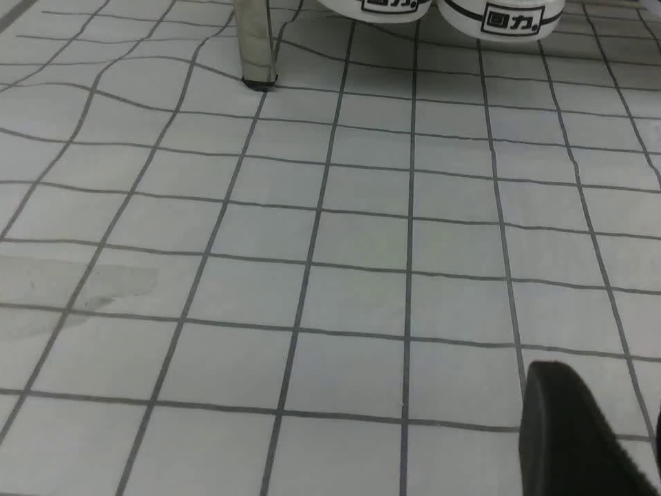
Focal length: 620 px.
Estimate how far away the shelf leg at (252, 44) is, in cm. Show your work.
True size ≈ 2.2 cm
Edge pixels: (238, 46), (273, 42)
Size in the image = √((273 − 238)² + (46 − 42)²) = 35 px
Distance = focal length × true size ÷ size in the image = 620 × 2.2 ÷ 35 = 39.0 cm
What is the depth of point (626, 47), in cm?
48.9
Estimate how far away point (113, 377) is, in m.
0.246
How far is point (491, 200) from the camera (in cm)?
34.2
